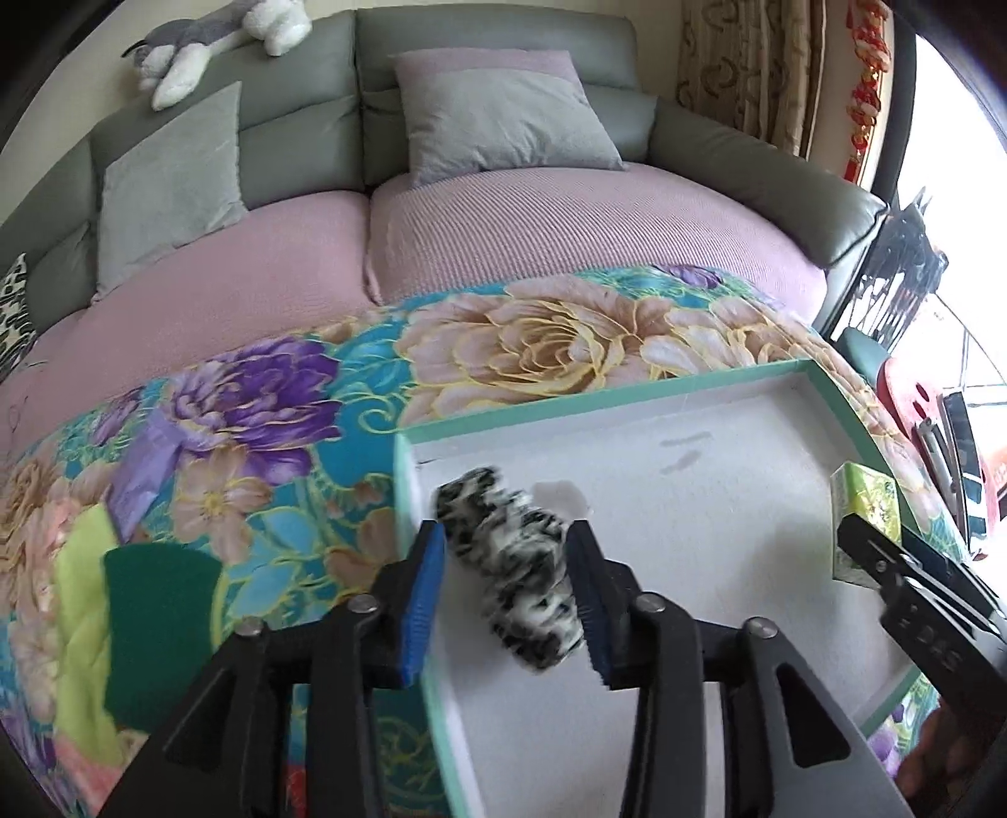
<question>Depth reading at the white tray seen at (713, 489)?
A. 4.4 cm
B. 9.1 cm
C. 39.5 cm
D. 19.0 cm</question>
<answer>D</answer>
